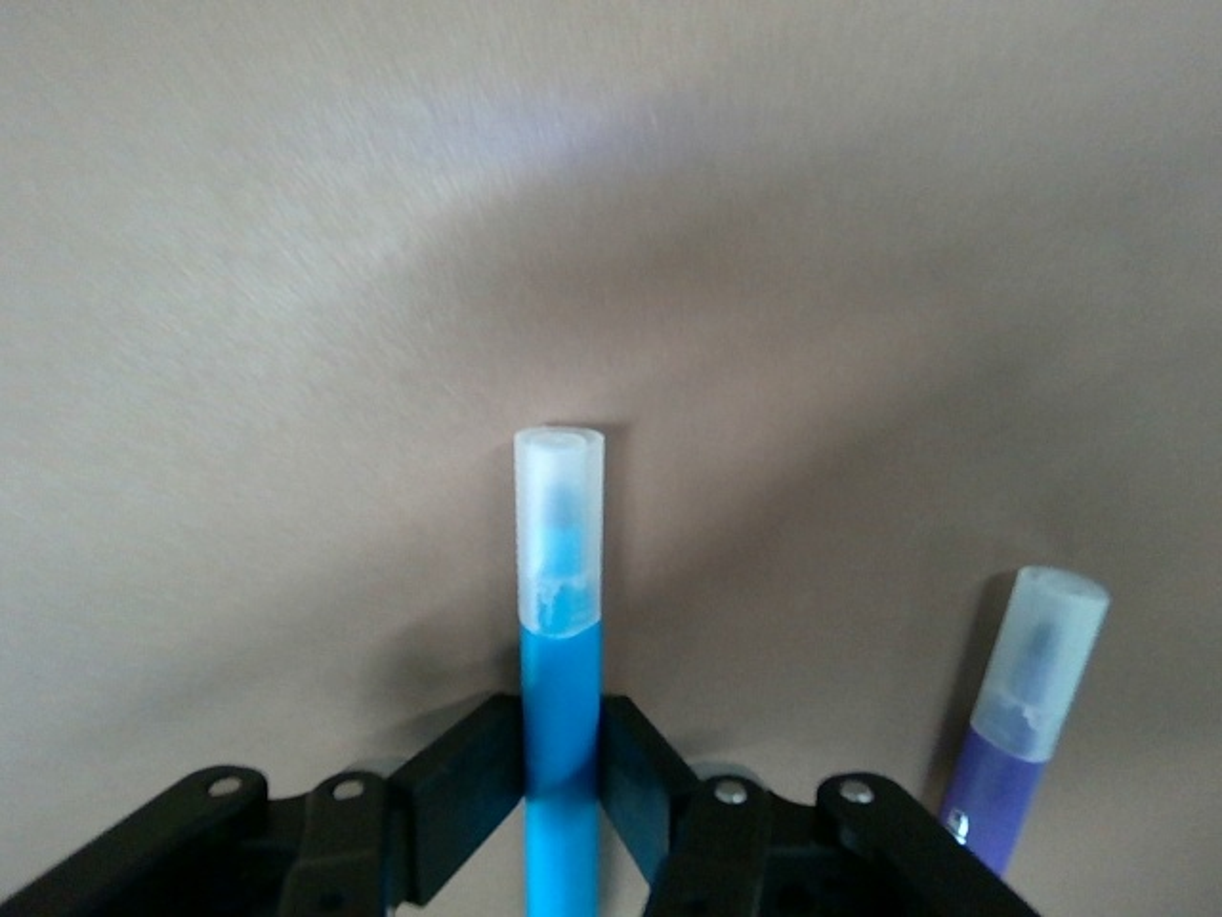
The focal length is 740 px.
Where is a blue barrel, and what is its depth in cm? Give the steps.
Pixel: (562, 747)
Endpoints: (526, 769), (594, 769)
Span in the image = 594 − 526 = 68 px
True span ≈ 1.4 cm
Distance = focal length × true span ÷ span in the image = 740 × 1.4 ÷ 68 = 15.2 cm
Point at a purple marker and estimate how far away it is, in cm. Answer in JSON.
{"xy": [1020, 715], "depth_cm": 14.3}
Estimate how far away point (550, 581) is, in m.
0.133
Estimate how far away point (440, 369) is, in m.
0.137
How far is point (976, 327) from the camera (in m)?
0.134
